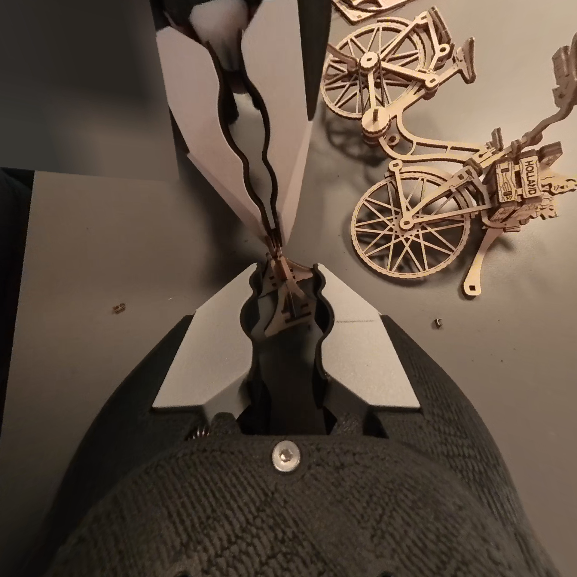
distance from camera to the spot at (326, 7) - 9.4 cm
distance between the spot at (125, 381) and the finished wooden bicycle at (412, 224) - 15.6 cm
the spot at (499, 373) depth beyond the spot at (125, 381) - 5.9 cm
